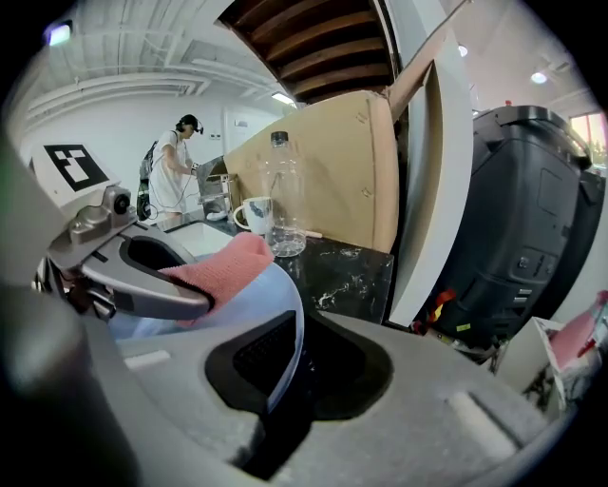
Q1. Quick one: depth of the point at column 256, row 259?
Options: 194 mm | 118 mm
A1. 118 mm

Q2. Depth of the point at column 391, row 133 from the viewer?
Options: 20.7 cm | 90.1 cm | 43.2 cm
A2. 20.7 cm

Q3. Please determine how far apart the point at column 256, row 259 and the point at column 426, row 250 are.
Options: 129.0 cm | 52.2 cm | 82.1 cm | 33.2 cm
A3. 52.2 cm

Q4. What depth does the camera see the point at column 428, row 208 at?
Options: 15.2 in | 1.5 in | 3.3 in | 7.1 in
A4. 15.2 in

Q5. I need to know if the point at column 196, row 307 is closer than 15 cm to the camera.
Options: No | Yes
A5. Yes

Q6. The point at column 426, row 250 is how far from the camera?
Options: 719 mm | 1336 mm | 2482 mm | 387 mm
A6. 387 mm

